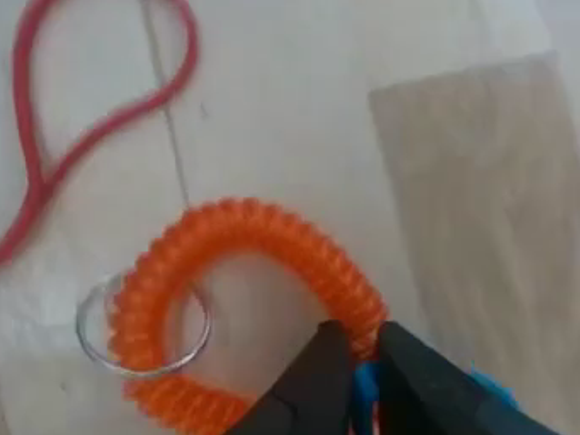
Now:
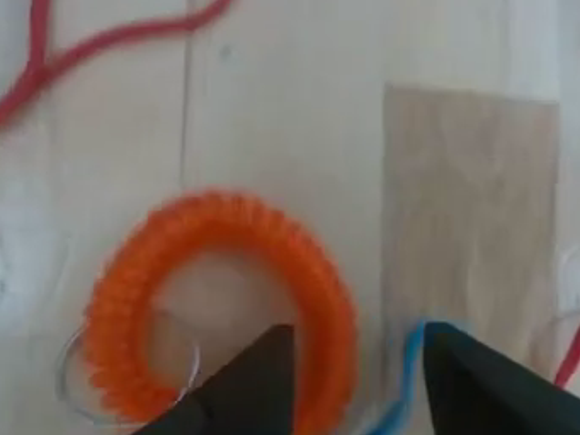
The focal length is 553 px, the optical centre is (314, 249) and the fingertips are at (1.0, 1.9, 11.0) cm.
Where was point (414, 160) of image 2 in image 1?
[416, 156]
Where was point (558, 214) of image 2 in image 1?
out of view
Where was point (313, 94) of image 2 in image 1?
[299, 123]
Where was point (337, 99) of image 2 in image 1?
[323, 121]
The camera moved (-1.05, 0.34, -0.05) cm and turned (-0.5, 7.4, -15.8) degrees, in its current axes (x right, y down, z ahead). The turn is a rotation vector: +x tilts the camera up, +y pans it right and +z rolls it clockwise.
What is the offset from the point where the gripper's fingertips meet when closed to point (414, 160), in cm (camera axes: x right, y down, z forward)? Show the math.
Same point in image 1: (416, 156)
Lens distortion: small
With the camera's turn undone = (416, 156) rotated by (0.5, -7.4, 15.8) degrees = (366, 174)
Parallax in x = 366 - 414 = -48 px
Pixels from centre = 366 - 314 = 52 px
Depth = (focal length · move right - pixels from centre · move ahead) / parallax = (553 · (-1.05) - 52 · (-0.05)) / (-48) = (-580.65 - (-2.6)) / (-48) = -578.05 / (-48) = 12.0 cm
Right of the camera = (x - centre x) · depth / focal length = (414 - 314) · 12.0 / 553 = 2.2 cm
Down from the camera = (y - centre y) · depth / focal length = (160 - 249) · 12.0 / 553 = -1.9 cm
From the fingertips = (right, down, depth) - fingertips = (2.2, -1.9, 12.0) - (1.0, 1.9, 11.0) = (1.2, -3.8, 1.0) cm
Between the fingers? no
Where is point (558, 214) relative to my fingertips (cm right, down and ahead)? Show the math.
Same point in image 1: out of view, so can't triangulate
Depth ≈ 13.3 cm
Right of the camera = (x - centre x) · depth / focal length = (558 - 314) · 13.3 / 553 = 5.9 cm
Down from the camera = (y - centre y) · depth / focal length = (214 - 249) · 13.3 / 553 = -0.8 cm
From the fingertips = (right, down, depth) - fingertips = (5.9, -0.8, 13.3) - (1.0, 1.9, 11.0) = (4.9, -2.7, 2.3) cm
Between the fingers? no
